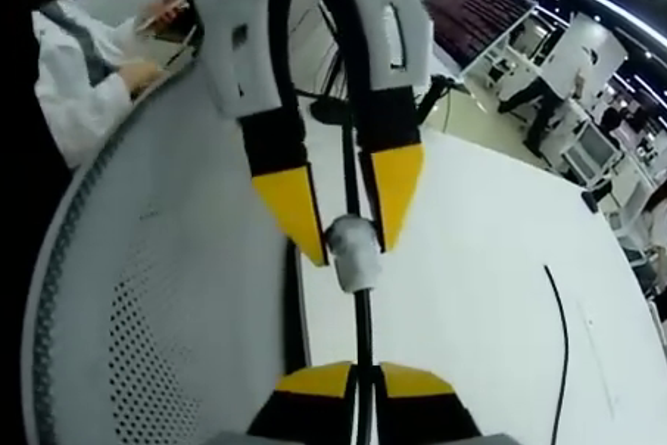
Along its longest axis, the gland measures 3.1 cm.
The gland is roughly 1.9 cm across.
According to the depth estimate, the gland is 12.0 cm from the camera.
